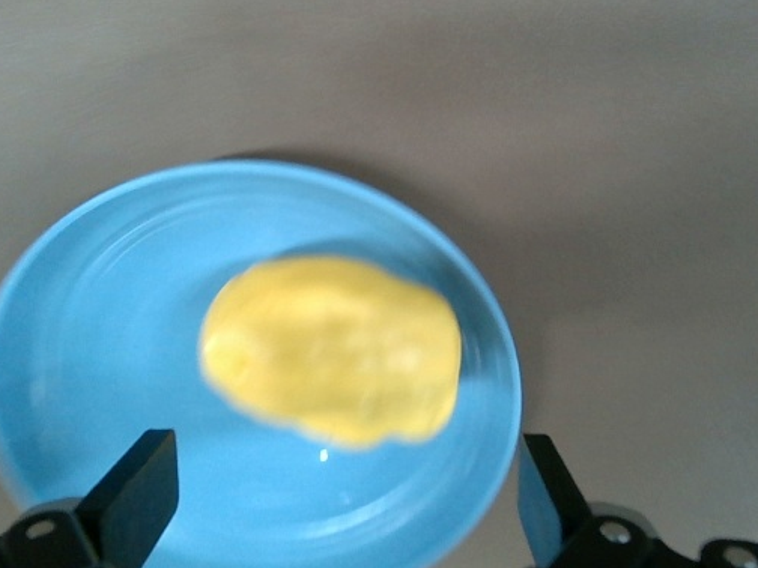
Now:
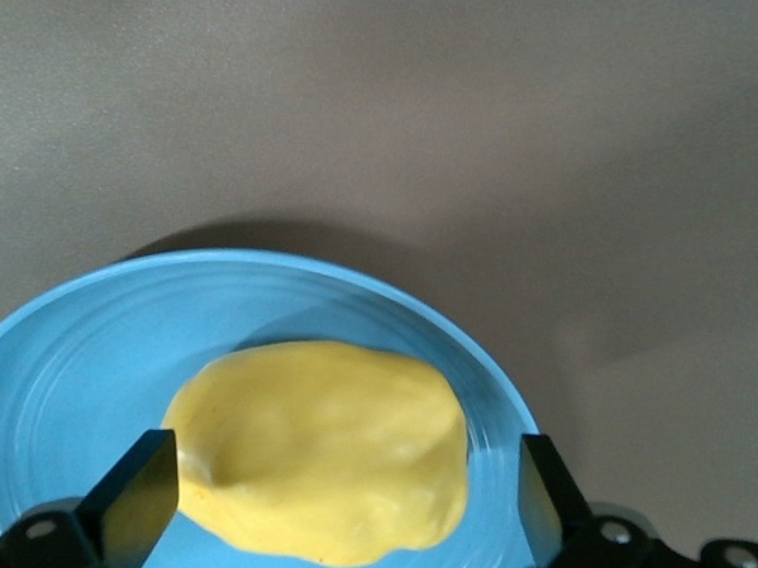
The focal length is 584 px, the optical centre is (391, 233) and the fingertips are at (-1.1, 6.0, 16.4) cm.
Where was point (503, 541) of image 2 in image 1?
[477, 446]
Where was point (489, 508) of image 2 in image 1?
[471, 421]
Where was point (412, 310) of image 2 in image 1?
[433, 244]
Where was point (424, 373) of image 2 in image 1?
[434, 299]
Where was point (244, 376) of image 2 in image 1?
[286, 275]
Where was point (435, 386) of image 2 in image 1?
[442, 309]
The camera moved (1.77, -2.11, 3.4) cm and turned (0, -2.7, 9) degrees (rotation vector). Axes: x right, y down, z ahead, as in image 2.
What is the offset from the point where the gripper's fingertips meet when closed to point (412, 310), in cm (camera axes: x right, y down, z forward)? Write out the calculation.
Match in image 1: (433, 244)
Lens distortion: small
Without the rotation = (433, 244) rotated by (0, 2.7, -9) degrees = (462, 235)
Disparity in y = 235 − 310 = -75 px
Pixels from centre = 235 − 233 = 2 px
Depth = (focal length × move down − pixels from centre × move ahead) / disparity = (584 × (-2.11) − 2 × 3.4) / (-75) = (-1232.24 − 6.8) / (-75) = -1239.04 / (-75) = 16.5 cm
Right of the camera = (x − centre x) × depth / focal length = (412 − 391) × 16.5 / 584 = 0.6 cm
Down from the camera = (y − centre y) × depth / focal length = (310 − 233) × 16.5 / 584 = 2.2 cm
Offset = (right, down, depth) − fingertips = (0.6, 2.2, 16.5) − (-1.1, 6.0, 16.4) = (1.7, -3.8, 0.1) cm
Between the fingers? no
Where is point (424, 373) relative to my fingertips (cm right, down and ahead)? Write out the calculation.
Match in image 1: (434, 299)
Lens distortion: small
Without the rotation = (434, 299) rotated by (0, 2.7, -9) degrees = (472, 290)
Disparity in y = 290 − 373 = -83 px
Pixels from centre = 290 − 233 = 57 px
Depth = (focal length × move down − pixels from centre × move ahead) / disparity = (584 × (-2.11) − 57 × 3.4) / (-83) = (-1232.24 − 193.8) / (-83) = -1426.04 / (-83) = 17.2 cm
Right of the camera = (x − centre x) × depth / focal length = (424 − 391) × 17.2 / 584 = 1.0 cm
Down from the camera = (y − centre y) × depth / focal length = (373 − 233) × 17.2 / 584 = 4.1 cm
Offset = (right, down, depth) − fingertips = (1.0, 4.1, 17.2) − (-1.1, 6.0, 16.4) = (2.1, -1.9, 0.8) cm
Between the fingers? maybe
